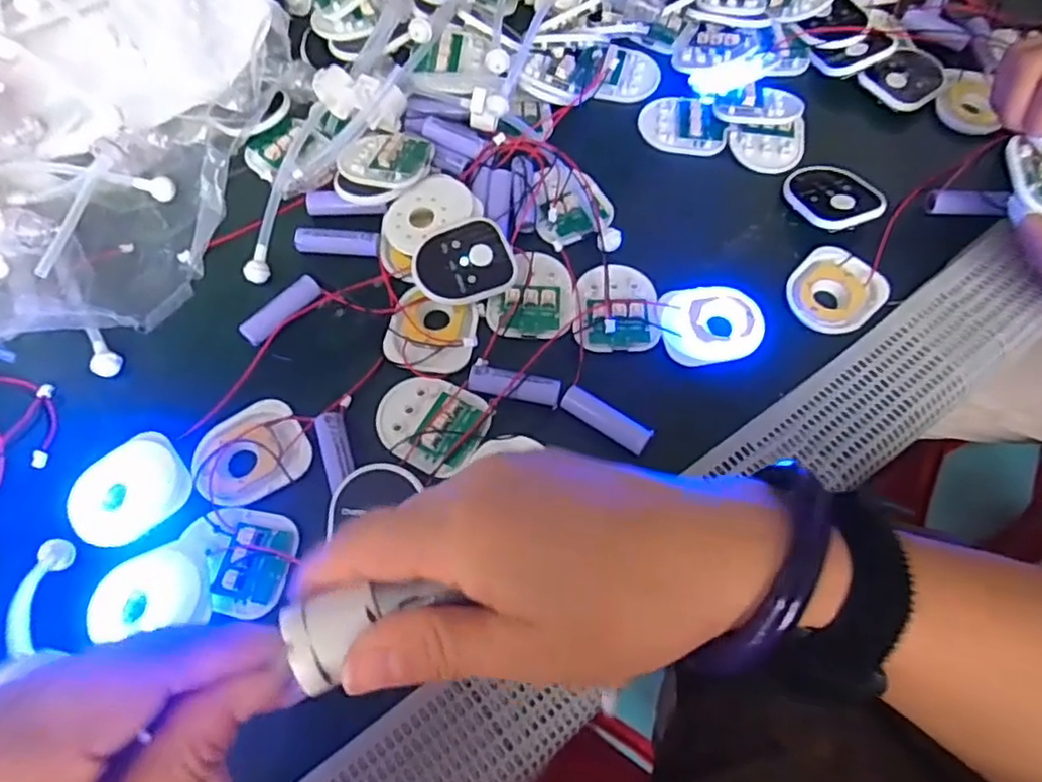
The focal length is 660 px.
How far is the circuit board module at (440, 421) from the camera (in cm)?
35.0
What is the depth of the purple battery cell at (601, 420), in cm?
35.4
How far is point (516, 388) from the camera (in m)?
0.35
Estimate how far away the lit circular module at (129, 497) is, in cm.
33.8
